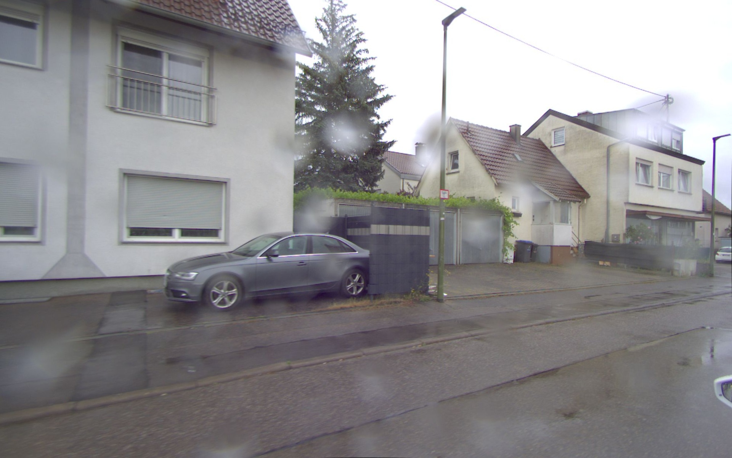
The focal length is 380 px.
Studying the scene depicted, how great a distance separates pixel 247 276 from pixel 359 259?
249cm

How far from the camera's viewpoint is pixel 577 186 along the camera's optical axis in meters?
22.2

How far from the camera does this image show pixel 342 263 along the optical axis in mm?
8153

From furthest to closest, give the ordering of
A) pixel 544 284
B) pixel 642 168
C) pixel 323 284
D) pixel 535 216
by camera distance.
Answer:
pixel 642 168 > pixel 535 216 > pixel 544 284 > pixel 323 284

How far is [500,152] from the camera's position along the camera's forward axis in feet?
66.1

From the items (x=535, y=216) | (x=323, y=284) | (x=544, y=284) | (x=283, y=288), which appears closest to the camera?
(x=283, y=288)

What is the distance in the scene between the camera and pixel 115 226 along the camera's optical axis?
823cm

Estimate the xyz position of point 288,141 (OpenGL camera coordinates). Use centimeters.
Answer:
(-219, 239, -1028)

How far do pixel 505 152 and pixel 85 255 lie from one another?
18957 mm

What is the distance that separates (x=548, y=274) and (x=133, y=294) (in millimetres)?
12693

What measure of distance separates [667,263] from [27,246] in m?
22.4

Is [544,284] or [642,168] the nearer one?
[544,284]

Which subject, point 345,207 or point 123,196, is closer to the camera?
point 123,196

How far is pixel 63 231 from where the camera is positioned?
25.5ft

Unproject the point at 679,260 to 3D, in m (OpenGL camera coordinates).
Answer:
(14.27, -1.28, -17.26)

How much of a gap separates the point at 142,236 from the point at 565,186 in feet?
68.6

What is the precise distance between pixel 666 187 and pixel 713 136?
6.67 metres

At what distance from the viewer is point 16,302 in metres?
7.37

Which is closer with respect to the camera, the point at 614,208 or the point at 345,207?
the point at 345,207

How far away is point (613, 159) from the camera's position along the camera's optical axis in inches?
821

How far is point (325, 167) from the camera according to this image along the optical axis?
25.9 meters

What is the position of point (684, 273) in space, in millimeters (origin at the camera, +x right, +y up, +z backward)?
(13604, -1727, -16189)

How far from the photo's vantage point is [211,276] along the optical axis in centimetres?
666
